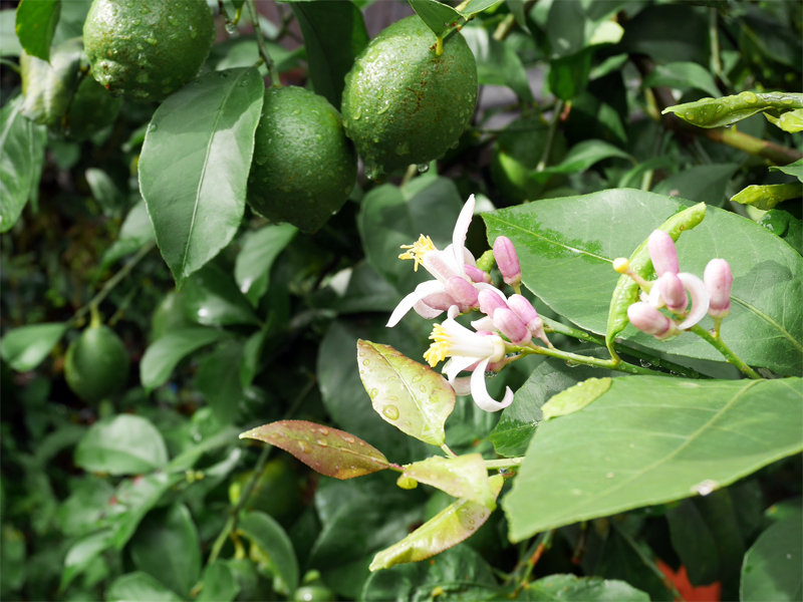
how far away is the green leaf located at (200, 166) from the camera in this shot Maybe 290 mm.
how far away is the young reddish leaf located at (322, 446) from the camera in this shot Maybe 227 mm.
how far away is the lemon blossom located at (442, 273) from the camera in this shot Maybe 248 mm.
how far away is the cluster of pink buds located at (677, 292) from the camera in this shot Maybe 207 mm.
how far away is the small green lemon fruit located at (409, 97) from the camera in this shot Maybe 283 mm.
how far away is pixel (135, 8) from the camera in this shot Maybe 286 mm.
